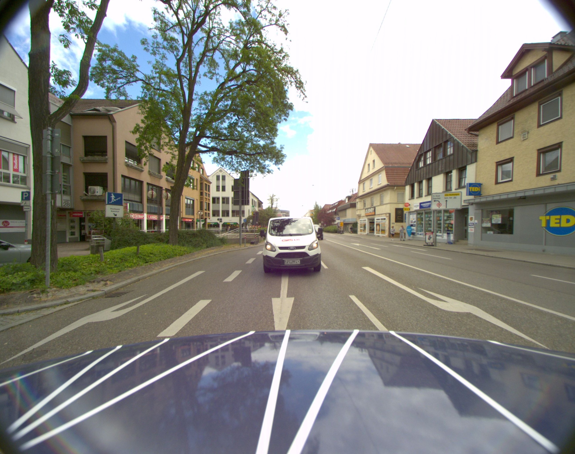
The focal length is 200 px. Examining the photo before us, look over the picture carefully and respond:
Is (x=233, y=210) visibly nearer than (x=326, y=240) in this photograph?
No

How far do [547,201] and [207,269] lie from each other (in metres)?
17.5

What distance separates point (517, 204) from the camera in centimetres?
1209

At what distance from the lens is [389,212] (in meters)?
27.6

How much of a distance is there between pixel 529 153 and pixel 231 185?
166 ft

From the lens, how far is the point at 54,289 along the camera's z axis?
5.01 metres

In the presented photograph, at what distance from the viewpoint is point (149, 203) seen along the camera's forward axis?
78.5 feet

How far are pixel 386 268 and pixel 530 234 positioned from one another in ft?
35.7

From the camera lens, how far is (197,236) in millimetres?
14964

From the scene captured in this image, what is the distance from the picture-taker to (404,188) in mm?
27350

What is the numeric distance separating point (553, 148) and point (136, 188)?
3145 cm

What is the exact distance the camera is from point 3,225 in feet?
47.2

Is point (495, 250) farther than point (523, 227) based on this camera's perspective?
Yes

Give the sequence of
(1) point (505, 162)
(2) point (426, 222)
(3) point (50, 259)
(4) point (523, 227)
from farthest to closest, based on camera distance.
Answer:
1. (2) point (426, 222)
2. (1) point (505, 162)
3. (4) point (523, 227)
4. (3) point (50, 259)

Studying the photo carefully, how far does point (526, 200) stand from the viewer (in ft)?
38.0

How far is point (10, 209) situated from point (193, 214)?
18590mm

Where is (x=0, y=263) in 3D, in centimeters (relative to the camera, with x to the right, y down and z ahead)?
(-945, 112, 663)

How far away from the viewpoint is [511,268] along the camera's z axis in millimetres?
8027

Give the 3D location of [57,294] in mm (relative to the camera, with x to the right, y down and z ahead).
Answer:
(-5462, 1556, 4780)

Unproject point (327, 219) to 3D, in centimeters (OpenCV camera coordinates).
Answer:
(1311, -337, 6798)

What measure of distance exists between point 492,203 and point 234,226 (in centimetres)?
5034

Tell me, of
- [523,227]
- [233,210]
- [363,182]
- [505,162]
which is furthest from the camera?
[233,210]
